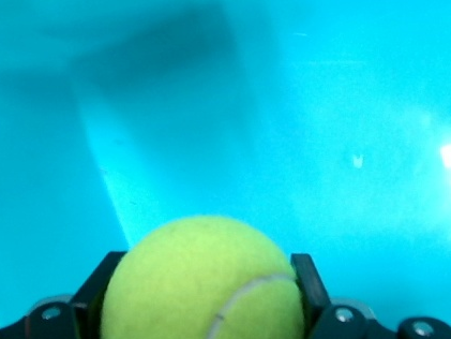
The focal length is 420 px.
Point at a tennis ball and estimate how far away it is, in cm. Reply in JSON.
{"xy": [201, 301], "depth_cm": 11.6}
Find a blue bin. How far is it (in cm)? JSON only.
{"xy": [320, 53], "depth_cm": 23.2}
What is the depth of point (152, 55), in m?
0.253
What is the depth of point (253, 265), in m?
0.128
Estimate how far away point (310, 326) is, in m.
0.121
